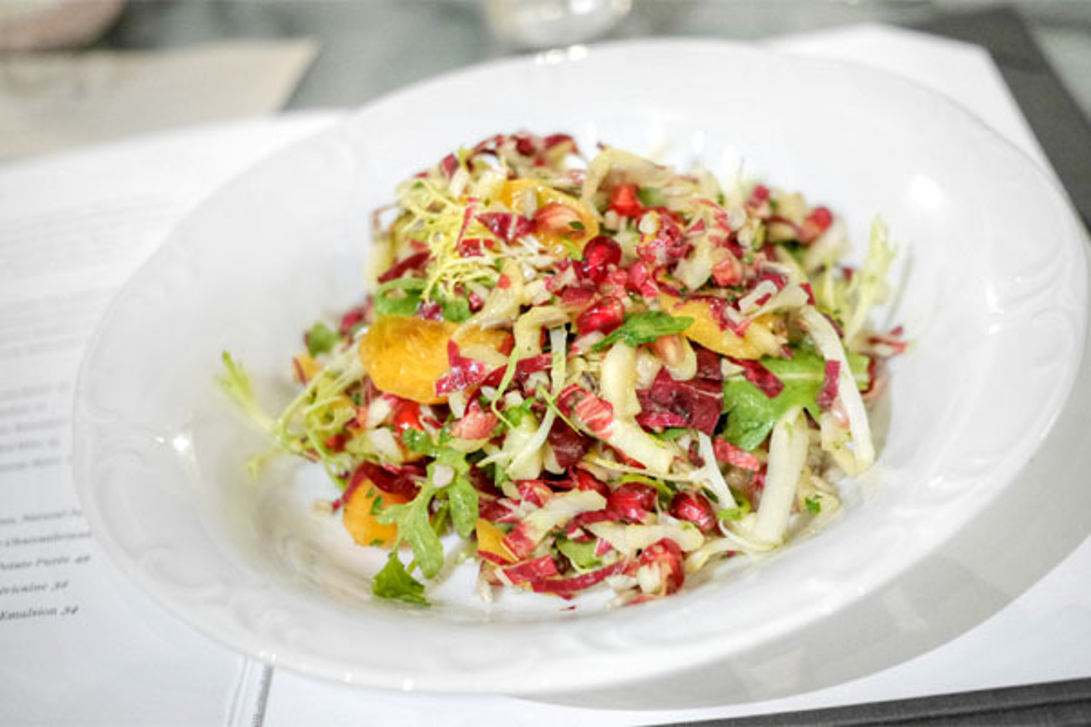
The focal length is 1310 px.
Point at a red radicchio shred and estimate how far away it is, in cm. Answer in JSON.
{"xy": [575, 582], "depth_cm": 31.5}
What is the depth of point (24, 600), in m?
0.34
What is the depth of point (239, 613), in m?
0.28
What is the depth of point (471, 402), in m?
0.33
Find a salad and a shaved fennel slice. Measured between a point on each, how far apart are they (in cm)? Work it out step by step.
Salad: pixel (588, 373), depth ~ 32.3 cm
Shaved fennel slice: pixel (842, 386), depth ~ 32.6 cm
Gap across the image ~ 6.4 cm
Depth gap = 32.6 - 32.3 = 0.3 cm
Distance = sqrt(gap across the image**2 + depth gap**2) = sqrt(6.4**2 + 0.3**2) = 6.4 cm
